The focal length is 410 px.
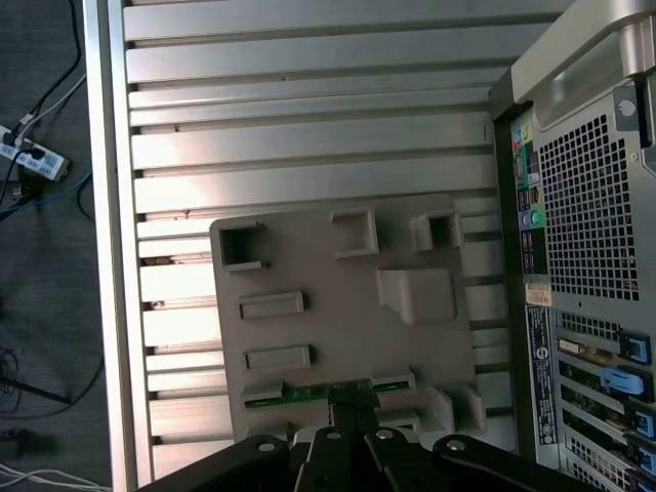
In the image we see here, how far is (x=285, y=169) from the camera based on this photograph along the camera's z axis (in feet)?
1.197

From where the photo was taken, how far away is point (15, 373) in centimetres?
116.4

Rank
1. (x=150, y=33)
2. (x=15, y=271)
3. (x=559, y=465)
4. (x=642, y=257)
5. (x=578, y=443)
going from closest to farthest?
(x=642, y=257), (x=578, y=443), (x=559, y=465), (x=150, y=33), (x=15, y=271)

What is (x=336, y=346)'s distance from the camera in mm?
354

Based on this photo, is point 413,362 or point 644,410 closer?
point 644,410

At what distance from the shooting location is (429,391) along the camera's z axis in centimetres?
35.6

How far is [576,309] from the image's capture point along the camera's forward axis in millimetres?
278

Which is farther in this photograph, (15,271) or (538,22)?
(15,271)

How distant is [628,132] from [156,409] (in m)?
0.402

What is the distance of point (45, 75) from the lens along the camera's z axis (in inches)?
47.15

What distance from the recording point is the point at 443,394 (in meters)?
0.341

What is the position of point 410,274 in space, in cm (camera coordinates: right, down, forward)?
(4.6, 1.2, 22.2)

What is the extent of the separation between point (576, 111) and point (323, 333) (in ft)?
0.821

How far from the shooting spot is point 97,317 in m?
1.180

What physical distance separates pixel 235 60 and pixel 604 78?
0.944 ft

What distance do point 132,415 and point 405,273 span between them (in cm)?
29.0

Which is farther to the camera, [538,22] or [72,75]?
[72,75]

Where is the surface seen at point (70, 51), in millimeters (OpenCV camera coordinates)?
(-770, -603, 1207)

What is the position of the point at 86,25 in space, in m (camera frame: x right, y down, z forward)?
(-0.218, -0.207, 0.365)

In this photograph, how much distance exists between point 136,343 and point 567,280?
1.160ft

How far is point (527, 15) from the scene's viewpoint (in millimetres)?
371

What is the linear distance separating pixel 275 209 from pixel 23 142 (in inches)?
45.75

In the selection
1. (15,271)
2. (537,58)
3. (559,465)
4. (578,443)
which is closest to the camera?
(537,58)
